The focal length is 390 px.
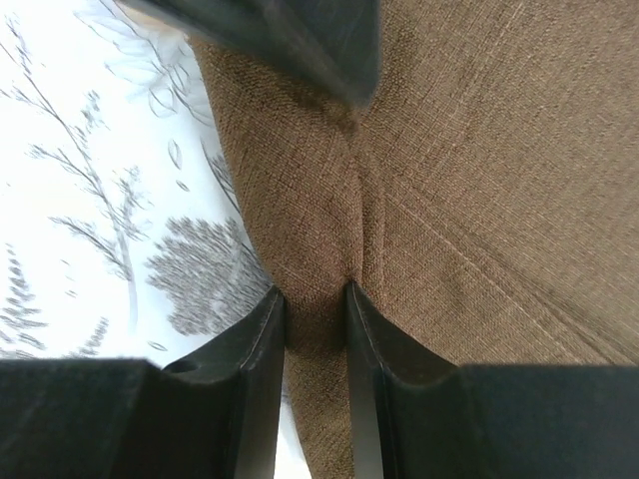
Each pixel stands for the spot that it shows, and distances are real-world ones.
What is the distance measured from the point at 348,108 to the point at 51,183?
0.349 feet

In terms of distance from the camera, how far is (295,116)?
0.404 ft

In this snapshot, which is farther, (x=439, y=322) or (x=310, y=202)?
(x=439, y=322)

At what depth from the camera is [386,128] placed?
0.456 ft

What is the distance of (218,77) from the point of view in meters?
0.121

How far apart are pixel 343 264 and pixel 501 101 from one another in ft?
0.272

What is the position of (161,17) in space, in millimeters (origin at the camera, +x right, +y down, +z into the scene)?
(-38, -54, 93)

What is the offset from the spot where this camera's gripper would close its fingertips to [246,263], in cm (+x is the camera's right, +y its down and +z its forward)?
(-2.7, -1.2, 0.0)

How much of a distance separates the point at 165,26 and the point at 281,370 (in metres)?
0.116

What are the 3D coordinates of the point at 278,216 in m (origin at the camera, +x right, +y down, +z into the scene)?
(-0.014, -0.009, 0.131)

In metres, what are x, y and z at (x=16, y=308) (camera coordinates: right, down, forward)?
(-0.114, 0.024, 0.145)

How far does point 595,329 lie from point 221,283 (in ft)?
0.518

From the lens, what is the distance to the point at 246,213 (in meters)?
0.134

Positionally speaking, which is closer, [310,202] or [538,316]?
[310,202]

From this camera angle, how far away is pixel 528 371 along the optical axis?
3.4 cm

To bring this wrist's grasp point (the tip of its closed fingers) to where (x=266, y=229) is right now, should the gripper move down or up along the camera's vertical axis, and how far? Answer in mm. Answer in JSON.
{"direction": "up", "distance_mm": 24}

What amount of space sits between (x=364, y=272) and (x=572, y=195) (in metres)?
0.088

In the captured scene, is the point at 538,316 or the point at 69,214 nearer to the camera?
the point at 69,214

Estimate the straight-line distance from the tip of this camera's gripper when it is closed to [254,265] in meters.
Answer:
0.026

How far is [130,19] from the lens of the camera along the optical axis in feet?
0.412

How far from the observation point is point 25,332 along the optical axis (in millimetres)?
148

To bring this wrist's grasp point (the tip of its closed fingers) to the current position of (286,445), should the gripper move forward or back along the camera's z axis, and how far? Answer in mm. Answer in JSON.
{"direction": "forward", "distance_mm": 22}

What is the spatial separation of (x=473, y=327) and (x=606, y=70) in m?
0.109

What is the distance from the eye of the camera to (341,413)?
15.4 cm

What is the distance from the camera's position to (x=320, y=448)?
0.159 m
